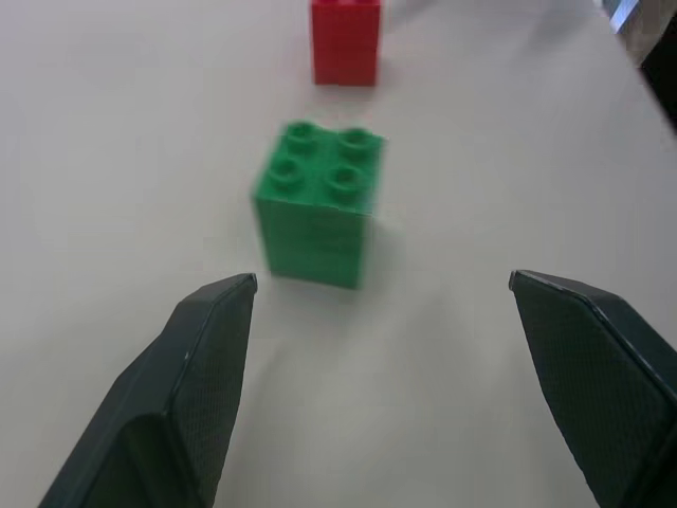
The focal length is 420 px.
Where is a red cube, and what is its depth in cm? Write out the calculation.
Pixel: (346, 40)
Edges: (311, 43), (378, 43)
Span in pixels = 378 − 311 = 67 px
Actual span ≈ 3.0 cm
Depth = focal length × actual span ÷ span in pixels = 420 × 3.0 ÷ 67 = 18.8 cm
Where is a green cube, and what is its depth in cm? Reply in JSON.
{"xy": [319, 200], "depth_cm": 10.5}
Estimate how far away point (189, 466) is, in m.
0.061
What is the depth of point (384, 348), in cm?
11.4
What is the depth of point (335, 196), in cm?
10.5
